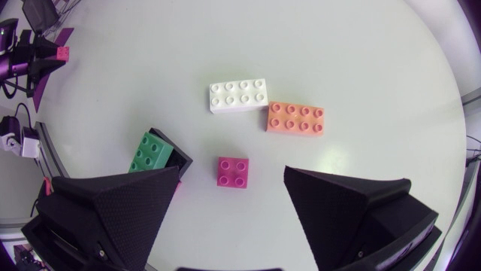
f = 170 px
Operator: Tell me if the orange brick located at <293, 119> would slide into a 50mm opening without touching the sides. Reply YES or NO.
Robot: YES
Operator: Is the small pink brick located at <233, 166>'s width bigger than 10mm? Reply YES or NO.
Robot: YES
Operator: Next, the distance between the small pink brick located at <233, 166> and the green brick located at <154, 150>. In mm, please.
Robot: 83mm
